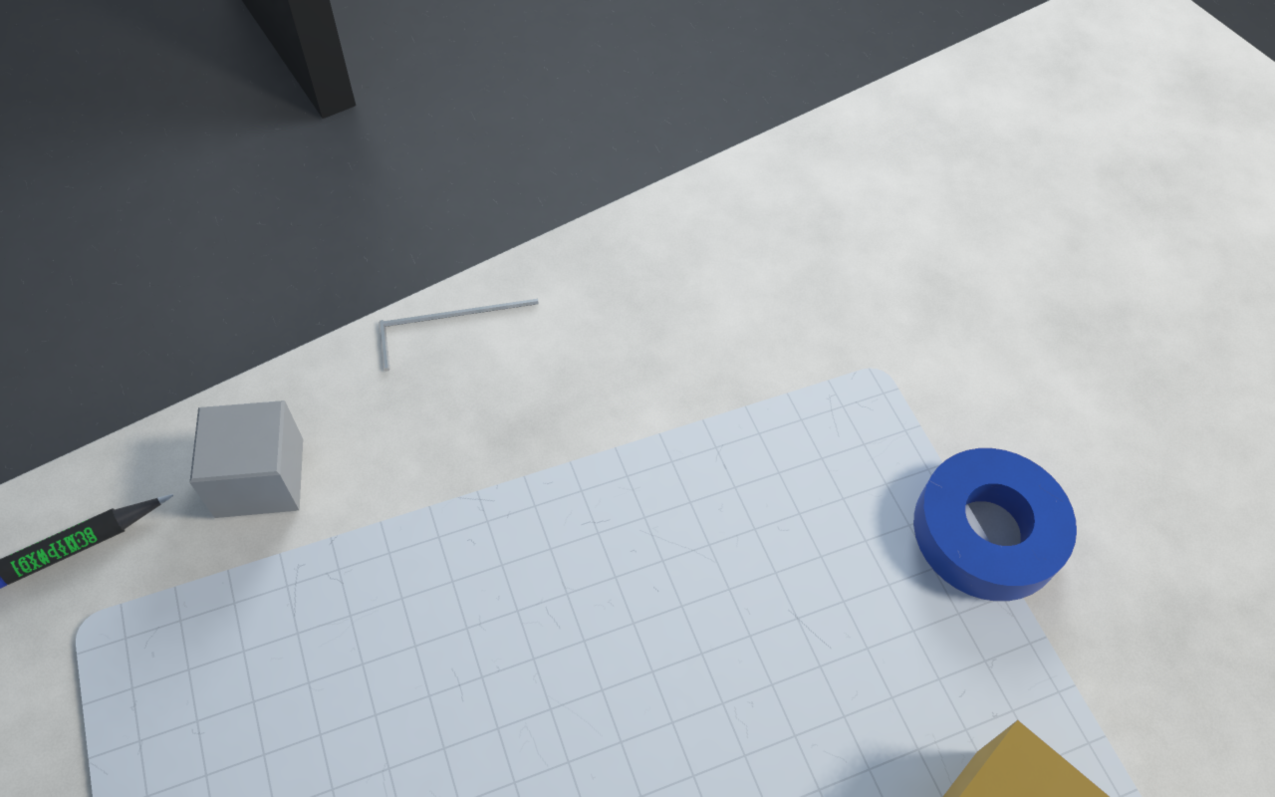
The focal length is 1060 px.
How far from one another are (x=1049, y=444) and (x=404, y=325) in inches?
13.33

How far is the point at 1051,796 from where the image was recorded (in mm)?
395

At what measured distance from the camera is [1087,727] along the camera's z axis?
0.460 meters

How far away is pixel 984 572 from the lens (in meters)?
0.476

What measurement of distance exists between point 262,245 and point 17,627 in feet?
4.129

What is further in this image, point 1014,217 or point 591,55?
point 591,55

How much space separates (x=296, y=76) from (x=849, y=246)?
4.840 ft

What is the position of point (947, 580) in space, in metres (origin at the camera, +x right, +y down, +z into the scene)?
(0.144, 0.084, 0.491)

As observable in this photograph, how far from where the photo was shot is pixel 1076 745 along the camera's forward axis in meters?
0.455

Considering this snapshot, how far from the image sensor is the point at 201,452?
474 mm

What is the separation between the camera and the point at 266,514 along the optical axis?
0.502 meters

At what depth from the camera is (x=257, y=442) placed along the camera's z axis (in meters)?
0.478

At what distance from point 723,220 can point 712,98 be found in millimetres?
1313

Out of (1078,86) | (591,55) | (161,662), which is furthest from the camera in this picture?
(591,55)

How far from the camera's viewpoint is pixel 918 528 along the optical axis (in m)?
0.499

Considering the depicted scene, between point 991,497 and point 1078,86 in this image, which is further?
point 1078,86

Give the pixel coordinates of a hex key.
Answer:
[440, 316]

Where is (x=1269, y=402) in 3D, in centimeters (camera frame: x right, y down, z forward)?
(33.1, 0.2, 55.5)
